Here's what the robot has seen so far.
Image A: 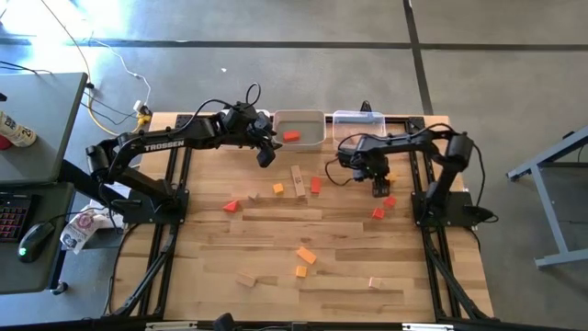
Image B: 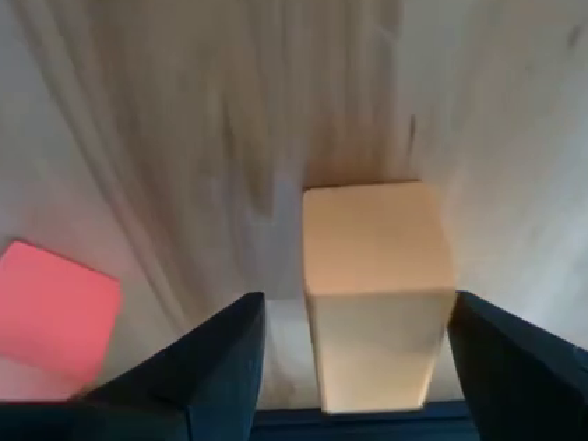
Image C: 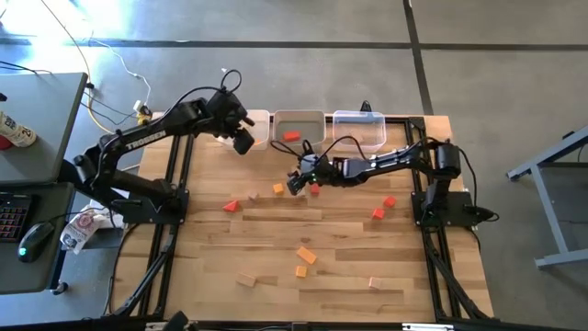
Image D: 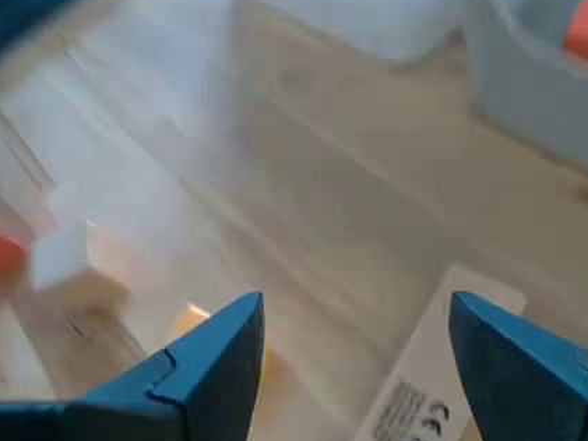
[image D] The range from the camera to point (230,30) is 31.6 centimetres.
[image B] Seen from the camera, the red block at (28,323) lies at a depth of 10.7 centimetres.
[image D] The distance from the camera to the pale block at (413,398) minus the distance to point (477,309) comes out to 7.9 centimetres.
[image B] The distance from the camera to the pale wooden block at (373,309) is 8.8 centimetres.
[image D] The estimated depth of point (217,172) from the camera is 25.6 centimetres.
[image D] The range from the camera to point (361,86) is 25.8 centimetres.
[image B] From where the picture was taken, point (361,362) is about 10.2 centimetres away.
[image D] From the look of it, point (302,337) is 19.6 centimetres from the camera.
